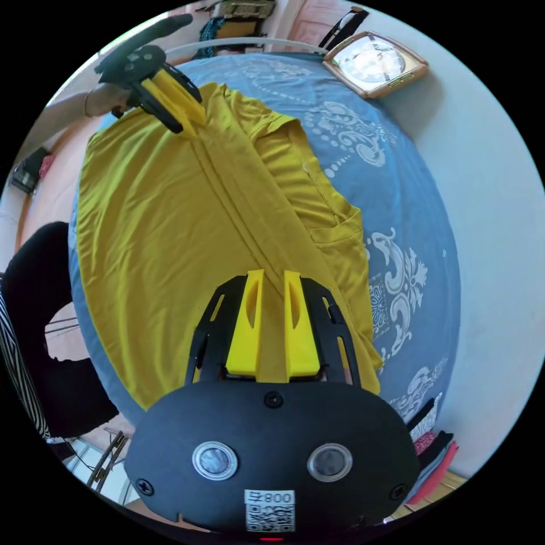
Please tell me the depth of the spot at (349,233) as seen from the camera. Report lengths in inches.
About 10.9 inches.

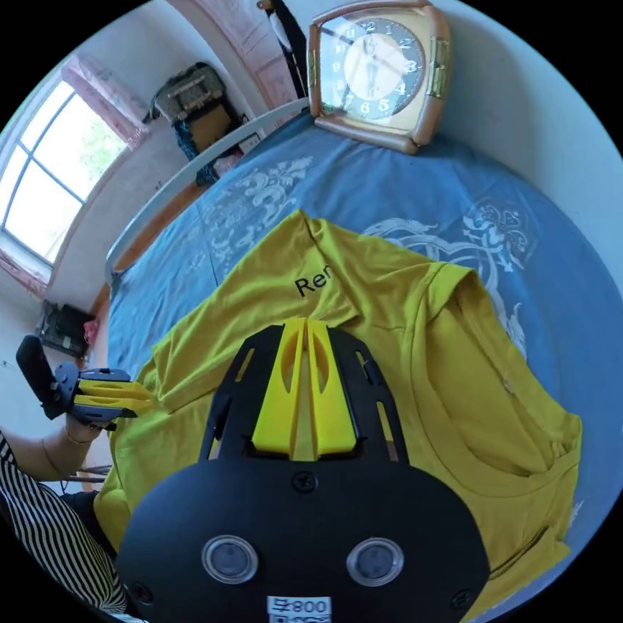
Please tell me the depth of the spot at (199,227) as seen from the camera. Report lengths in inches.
About 20.3 inches.

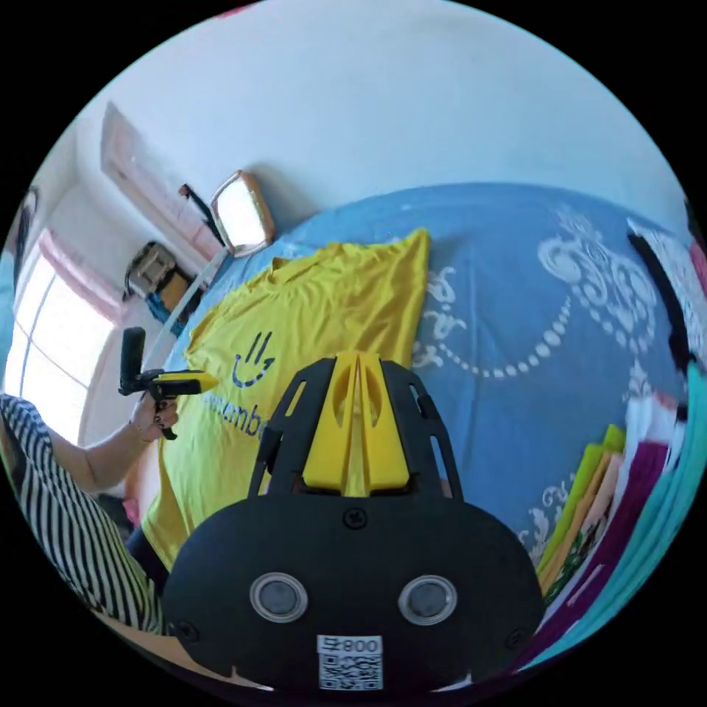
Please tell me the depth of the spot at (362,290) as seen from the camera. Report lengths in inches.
About 16.3 inches.

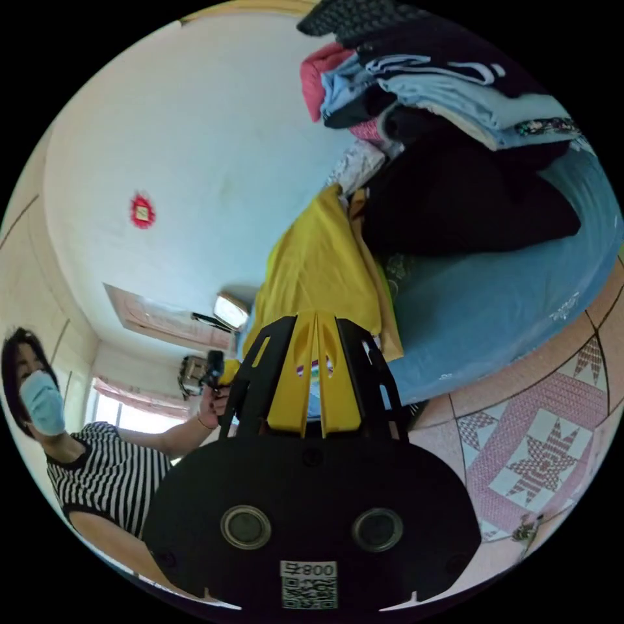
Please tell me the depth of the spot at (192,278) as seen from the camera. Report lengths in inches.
About 65.9 inches.

